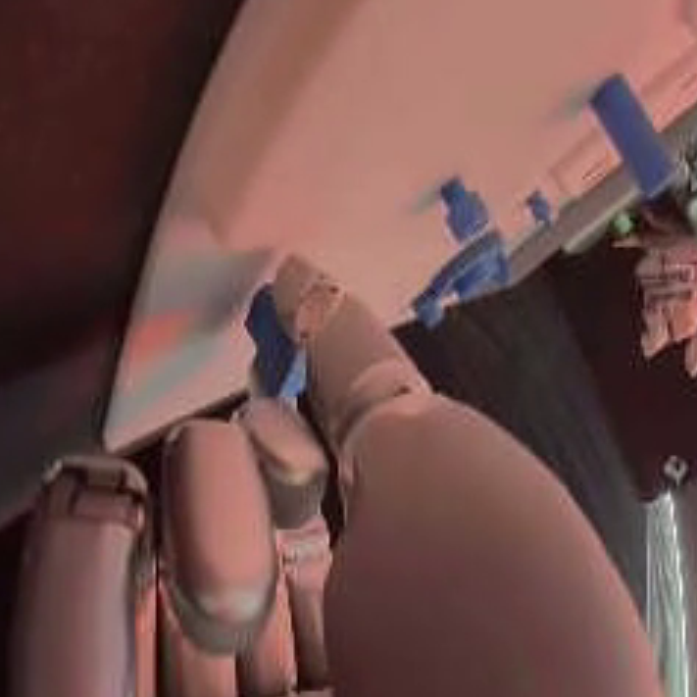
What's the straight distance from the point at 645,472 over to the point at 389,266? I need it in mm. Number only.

3129

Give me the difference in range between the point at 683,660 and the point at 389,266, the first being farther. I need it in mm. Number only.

1042

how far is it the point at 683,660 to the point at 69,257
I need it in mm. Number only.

2435

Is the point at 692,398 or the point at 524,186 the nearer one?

point at 524,186

